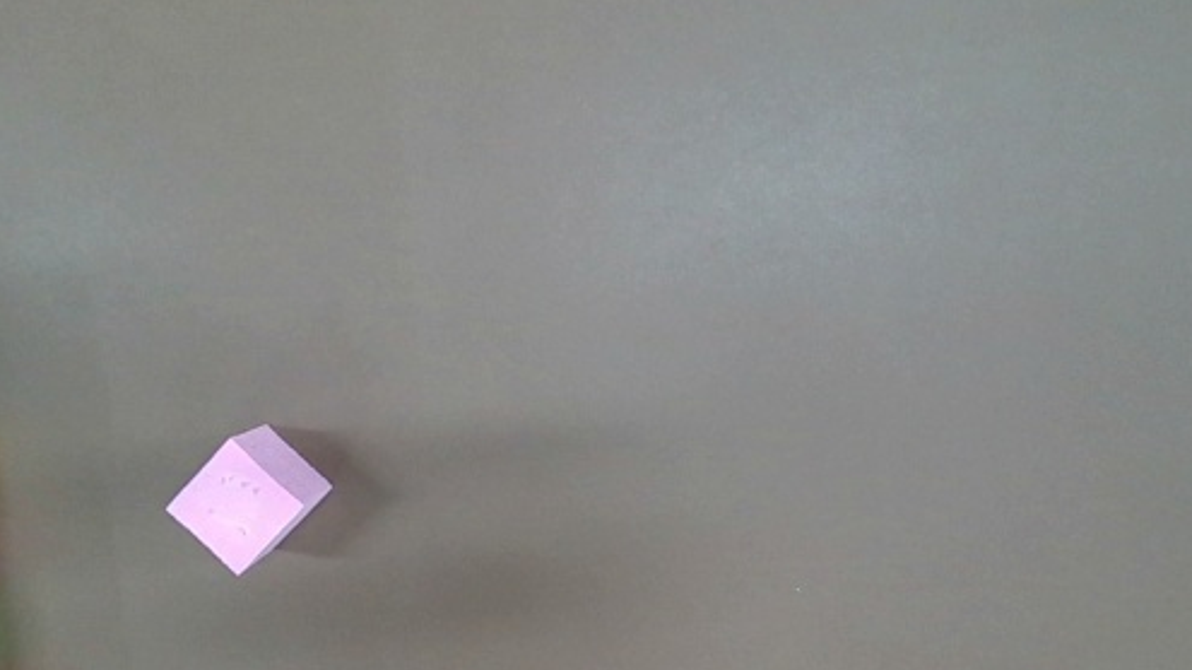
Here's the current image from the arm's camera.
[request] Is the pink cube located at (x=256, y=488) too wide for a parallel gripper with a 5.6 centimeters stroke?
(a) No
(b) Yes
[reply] (b)
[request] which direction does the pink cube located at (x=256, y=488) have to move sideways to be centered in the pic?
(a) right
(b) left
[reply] (a)
